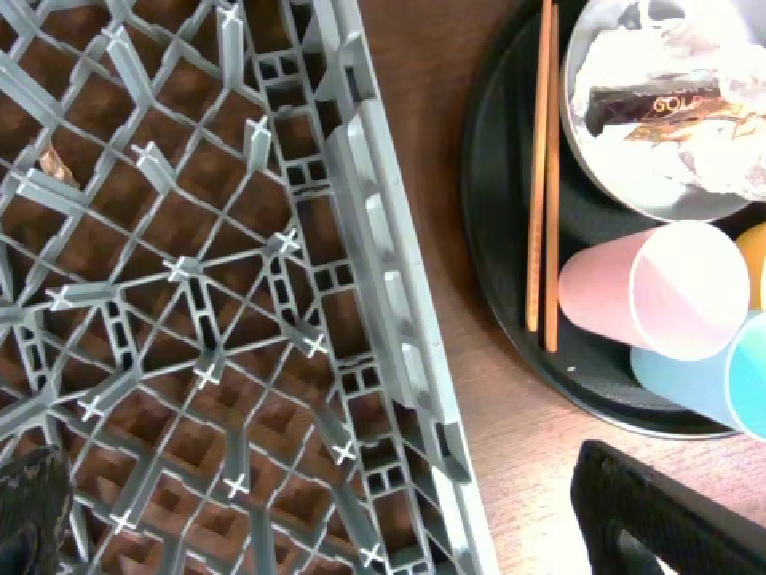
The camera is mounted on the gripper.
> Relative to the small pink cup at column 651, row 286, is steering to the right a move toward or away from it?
toward
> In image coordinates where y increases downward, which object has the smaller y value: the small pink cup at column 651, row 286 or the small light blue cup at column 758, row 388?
the small pink cup
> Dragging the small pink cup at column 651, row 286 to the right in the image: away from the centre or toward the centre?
away from the centre
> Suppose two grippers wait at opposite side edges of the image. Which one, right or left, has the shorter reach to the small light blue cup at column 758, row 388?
right
